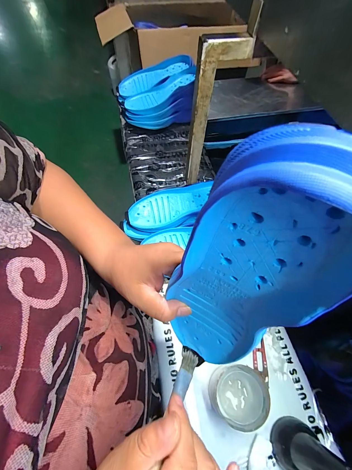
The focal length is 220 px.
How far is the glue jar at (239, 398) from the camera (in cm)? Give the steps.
Edge pixels: (240, 364), (241, 431)
True size: about 10.7 cm
Size in the image = sqrt((241 - 240)^2 + (431 - 364)^2) = 67 px
Distance = focal length * true size / size in the image = 220 * 10.7 / 67 = 35.1 cm
